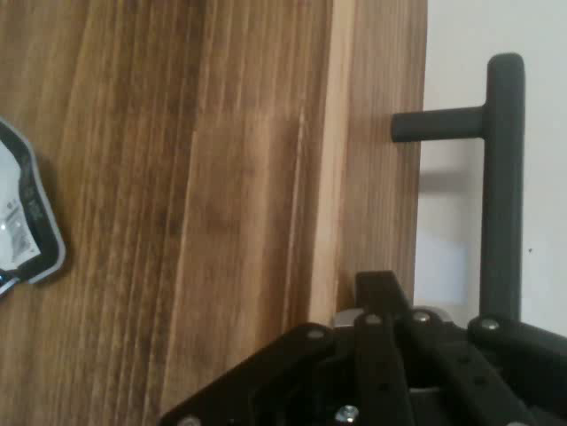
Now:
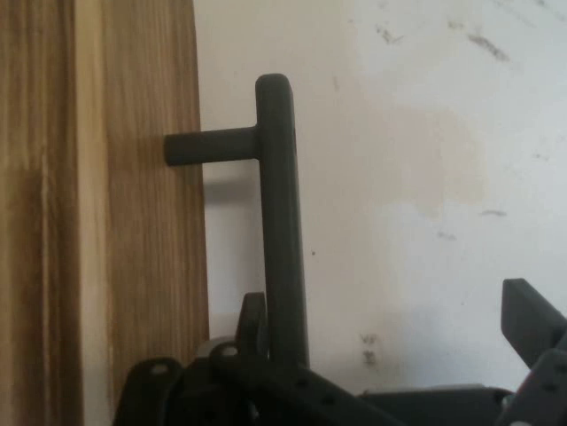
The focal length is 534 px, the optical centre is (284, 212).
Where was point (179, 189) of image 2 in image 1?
[399, 166]
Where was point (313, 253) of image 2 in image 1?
[530, 250]
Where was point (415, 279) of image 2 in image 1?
out of view
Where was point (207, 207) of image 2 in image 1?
[421, 193]
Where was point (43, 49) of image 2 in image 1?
[310, 20]
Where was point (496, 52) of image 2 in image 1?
out of view
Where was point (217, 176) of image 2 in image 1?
[433, 165]
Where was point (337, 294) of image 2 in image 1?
[555, 293]
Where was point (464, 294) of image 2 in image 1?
out of view
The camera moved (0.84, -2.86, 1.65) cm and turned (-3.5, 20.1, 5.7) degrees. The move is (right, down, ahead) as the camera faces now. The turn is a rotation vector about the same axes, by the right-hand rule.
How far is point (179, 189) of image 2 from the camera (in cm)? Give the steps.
In image 1: (399, 166)
Lens distortion: small
With the camera's turn undone = (399, 166) rotated by (3.5, -20.1, -5.7) degrees = (203, 132)
Parallax in y = 132 - 189 = -57 px
Pixels from centre = 132 - 212 = -80 px
Depth = (focal length · move down - pixels from centre · move ahead) / parallax = (534 · (-2.86) - (-80) · 1.65) / (-57) = (-1527.24 - (-132)) / (-57) = -1395.24 / (-57) = 24.5 cm
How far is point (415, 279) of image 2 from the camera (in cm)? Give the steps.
In image 1: out of view, so can't triangulate
Estimated depth ≈ 27.1 cm
